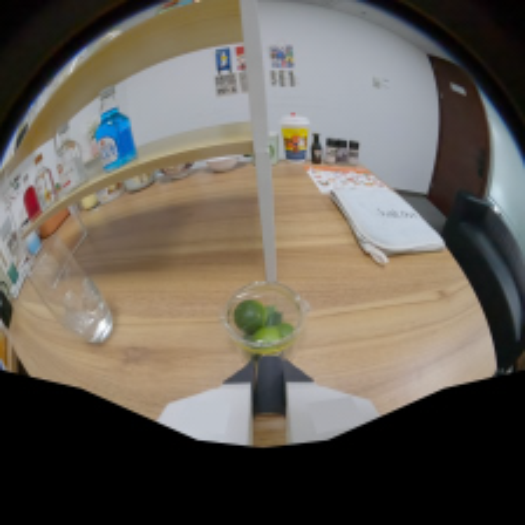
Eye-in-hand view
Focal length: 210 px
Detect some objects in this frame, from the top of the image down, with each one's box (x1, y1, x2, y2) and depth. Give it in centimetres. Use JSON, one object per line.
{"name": "yellow paper bucket", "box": [281, 112, 309, 162], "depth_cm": 46.3}
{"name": "wooden shelf", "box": [23, 122, 253, 237], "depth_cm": 14.0}
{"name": "small dark bottle", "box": [312, 134, 323, 164], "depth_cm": 52.0}
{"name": "spice jar", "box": [326, 138, 338, 164], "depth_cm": 50.5}
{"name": "spice jar", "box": [335, 141, 349, 164], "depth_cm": 52.3}
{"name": "white fabric pouch", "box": [330, 188, 445, 265], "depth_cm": 29.1}

